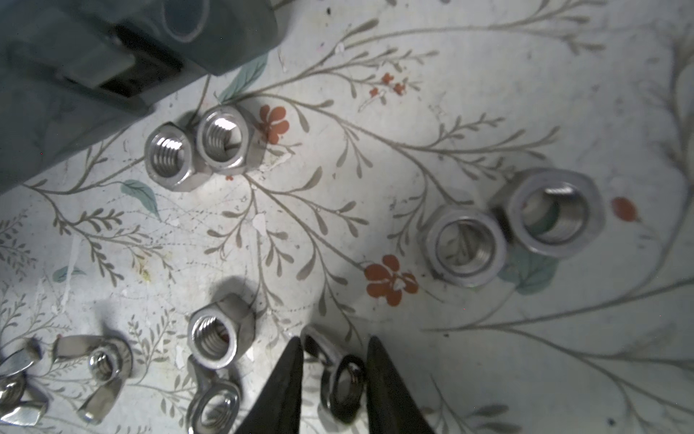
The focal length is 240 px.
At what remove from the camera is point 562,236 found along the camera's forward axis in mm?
73

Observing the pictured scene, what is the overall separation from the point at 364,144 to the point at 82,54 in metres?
0.09

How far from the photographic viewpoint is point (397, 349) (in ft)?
0.31

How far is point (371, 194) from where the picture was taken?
0.307 feet

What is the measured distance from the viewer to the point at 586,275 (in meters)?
0.08

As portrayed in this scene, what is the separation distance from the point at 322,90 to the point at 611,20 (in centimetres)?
9.4

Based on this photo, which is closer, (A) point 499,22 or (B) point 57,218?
(A) point 499,22

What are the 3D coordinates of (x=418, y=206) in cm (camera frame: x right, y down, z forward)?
(3.1, -0.2, 9.0)

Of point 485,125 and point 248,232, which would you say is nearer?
point 485,125

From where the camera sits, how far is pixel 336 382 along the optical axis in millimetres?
88

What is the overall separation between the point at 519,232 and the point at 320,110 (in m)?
0.08

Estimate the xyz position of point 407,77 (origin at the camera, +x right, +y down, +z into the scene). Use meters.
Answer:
(0.027, -0.046, 0.089)

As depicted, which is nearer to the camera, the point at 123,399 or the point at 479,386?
the point at 479,386

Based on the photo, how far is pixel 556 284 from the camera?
0.08m

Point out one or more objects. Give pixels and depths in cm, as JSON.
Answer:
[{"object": "wing nut", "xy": [343, 379], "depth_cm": 9.2}]

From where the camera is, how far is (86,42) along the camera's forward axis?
0.219 ft

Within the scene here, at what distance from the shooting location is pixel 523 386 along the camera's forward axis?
0.277ft

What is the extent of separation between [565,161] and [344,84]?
0.261 feet
